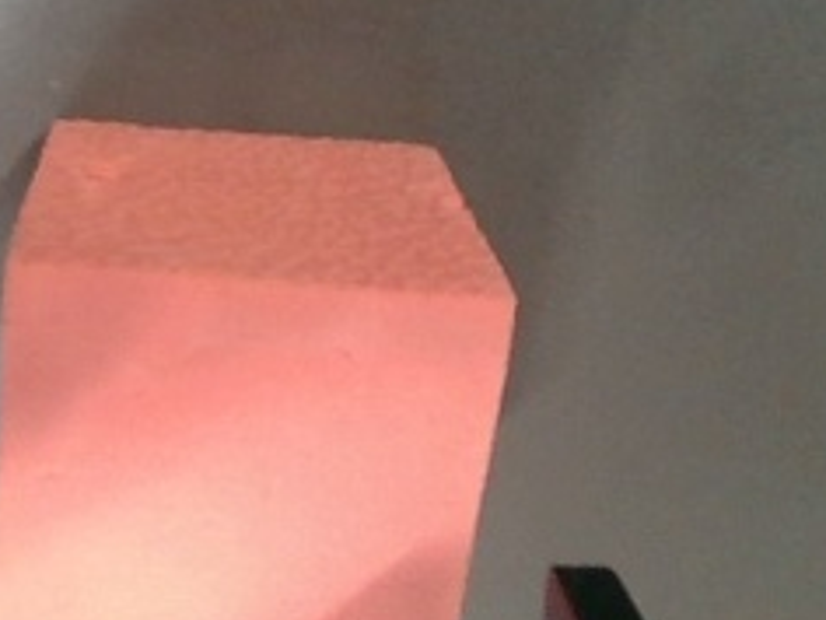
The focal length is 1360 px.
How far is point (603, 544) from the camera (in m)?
0.235
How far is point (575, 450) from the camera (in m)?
0.230
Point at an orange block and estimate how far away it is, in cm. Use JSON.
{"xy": [257, 327], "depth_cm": 16.0}
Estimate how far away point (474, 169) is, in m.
0.216
